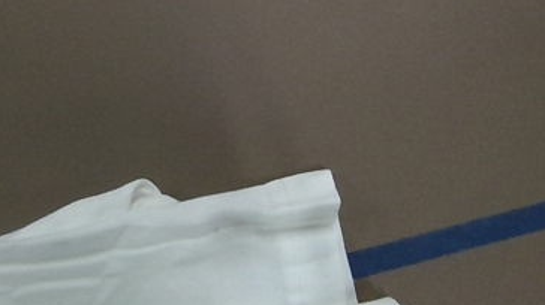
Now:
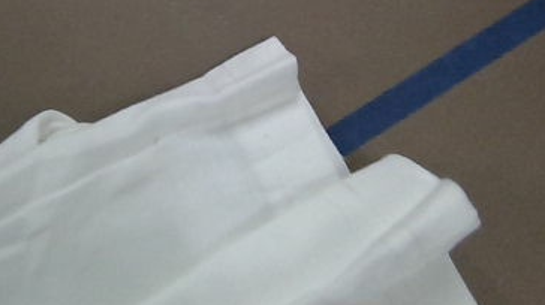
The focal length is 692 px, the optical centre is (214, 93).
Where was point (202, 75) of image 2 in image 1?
[266, 183]
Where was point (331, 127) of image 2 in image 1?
[353, 253]
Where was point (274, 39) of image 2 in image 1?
[329, 172]
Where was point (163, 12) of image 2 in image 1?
[253, 118]
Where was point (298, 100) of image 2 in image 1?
[333, 226]
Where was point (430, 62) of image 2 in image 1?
[449, 225]
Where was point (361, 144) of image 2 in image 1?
[373, 273]
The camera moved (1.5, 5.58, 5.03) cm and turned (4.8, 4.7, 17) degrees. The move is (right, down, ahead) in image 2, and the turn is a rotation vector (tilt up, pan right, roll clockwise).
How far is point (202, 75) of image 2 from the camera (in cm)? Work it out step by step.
Match in image 1: (266, 183)
Lens distortion: small
Corrected for the turn = (266, 183) rotated by (-4.8, -4.7, -17) degrees = (243, 230)
Disparity in y = 230 − 75 = 155 px
Pixels from centre = 230 − 93 = 137 px
Depth = (focal length × move down − pixels from centre × move ahead) / disparity = (692 × 5.58 − 137 × 5.03) / 155 = (3861.36 − 689.11) / 155 = 3172.25 / 155 = 20.5 cm
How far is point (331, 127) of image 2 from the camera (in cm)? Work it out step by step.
Match in image 1: (353, 253)
Lens distortion: small
Corrected for the turn = (353, 253) rotated by (-4.8, -4.7, -17) degrees = (347, 272)
Disparity in y = 272 − 127 = 145 px
Pixels from centre = 272 − 93 = 179 px
Depth = (focal length × move down − pixels from centre × move ahead) / disparity = (692 × 5.58 − 179 × 5.03) / 145 = (3861.36 − 900.37) / 145 = 2960.99 / 145 = 20.4 cm
